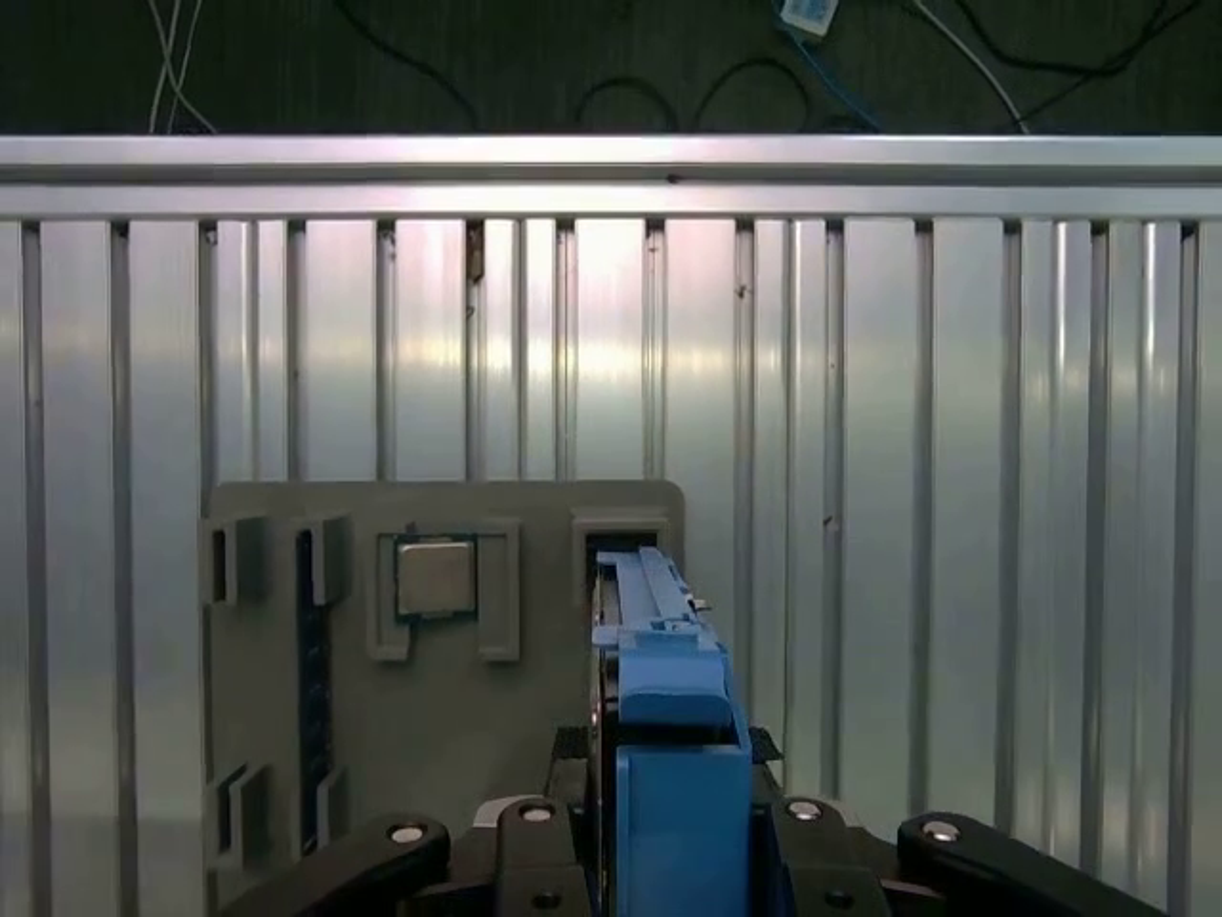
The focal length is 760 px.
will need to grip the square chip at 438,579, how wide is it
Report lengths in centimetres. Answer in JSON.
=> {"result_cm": 3.2}
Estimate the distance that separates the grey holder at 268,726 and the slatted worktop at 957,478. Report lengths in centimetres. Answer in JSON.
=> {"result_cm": 32.5}
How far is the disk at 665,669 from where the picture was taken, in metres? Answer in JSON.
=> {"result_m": 0.124}
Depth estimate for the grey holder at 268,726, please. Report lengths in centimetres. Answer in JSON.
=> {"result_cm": 33.2}
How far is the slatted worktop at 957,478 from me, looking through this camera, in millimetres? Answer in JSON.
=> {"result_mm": 337}
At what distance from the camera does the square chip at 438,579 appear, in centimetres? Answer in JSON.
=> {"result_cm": 32.1}
